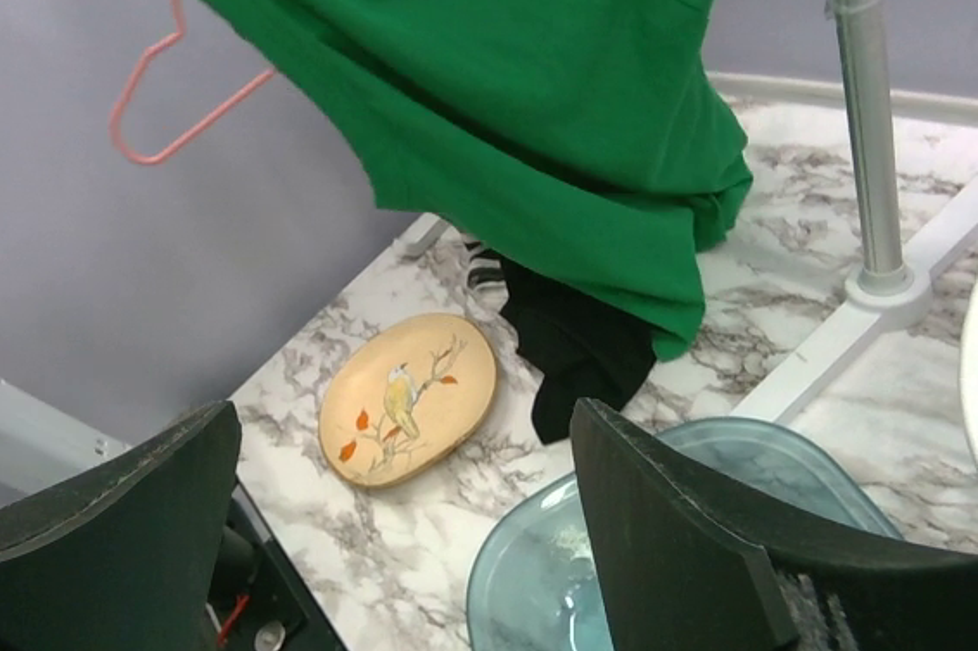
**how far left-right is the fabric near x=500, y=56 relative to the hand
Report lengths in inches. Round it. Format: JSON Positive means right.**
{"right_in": 2}

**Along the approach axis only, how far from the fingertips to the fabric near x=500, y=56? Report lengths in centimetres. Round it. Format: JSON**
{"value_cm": 31}

